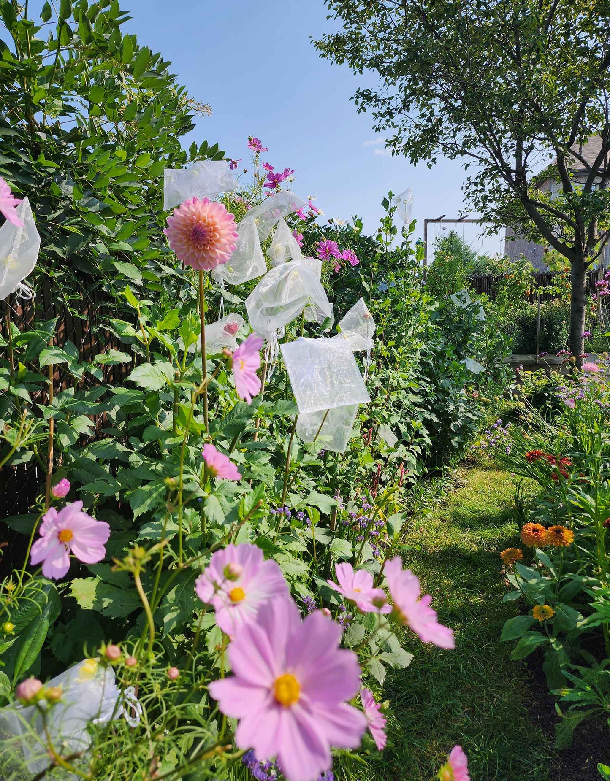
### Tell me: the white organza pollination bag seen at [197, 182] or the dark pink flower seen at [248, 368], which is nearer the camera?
dark pink flower

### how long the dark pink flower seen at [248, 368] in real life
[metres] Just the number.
0.09

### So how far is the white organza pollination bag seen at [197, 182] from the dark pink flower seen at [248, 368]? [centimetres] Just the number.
62

